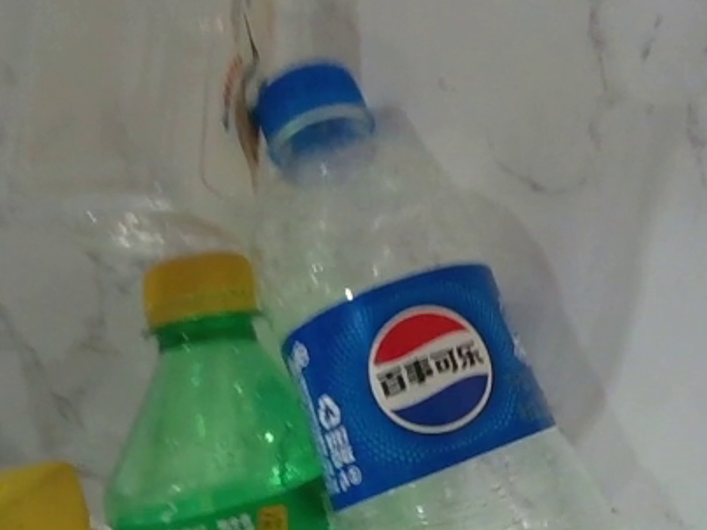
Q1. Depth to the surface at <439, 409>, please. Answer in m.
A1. 0.143 metres

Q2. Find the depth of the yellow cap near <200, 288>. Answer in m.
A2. 0.181 metres

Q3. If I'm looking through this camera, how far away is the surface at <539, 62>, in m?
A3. 0.199 metres

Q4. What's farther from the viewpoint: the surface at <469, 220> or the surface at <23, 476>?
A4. the surface at <469, 220>

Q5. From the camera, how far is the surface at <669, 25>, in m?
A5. 0.188 metres

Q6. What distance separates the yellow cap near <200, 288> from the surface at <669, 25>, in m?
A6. 0.150 metres

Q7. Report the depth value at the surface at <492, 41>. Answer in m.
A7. 0.204 metres

